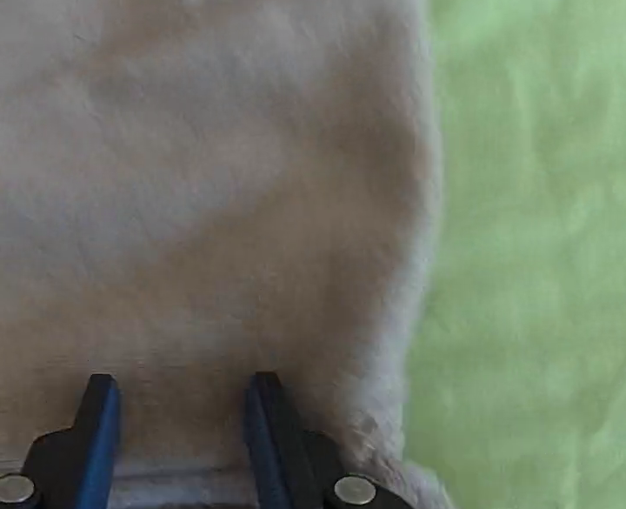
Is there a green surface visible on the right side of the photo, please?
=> Yes, there is
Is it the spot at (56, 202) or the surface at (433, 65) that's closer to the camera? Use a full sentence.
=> Of the spot at (56, 202) and the surface at (433, 65), the camera is closer to the spot at (56, 202).
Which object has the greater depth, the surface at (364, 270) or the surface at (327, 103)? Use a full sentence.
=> Between the surface at (364, 270) and the surface at (327, 103), the more distant from the lens is the surface at (327, 103).
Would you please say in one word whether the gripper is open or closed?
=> Open
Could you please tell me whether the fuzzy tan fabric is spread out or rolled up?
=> Spread out
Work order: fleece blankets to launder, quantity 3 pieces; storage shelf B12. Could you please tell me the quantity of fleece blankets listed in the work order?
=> 3 pieces
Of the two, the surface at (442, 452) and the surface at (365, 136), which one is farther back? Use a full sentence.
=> Given the surface at (442, 452) and the surface at (365, 136), the farther one from the lens is the surface at (365, 136).
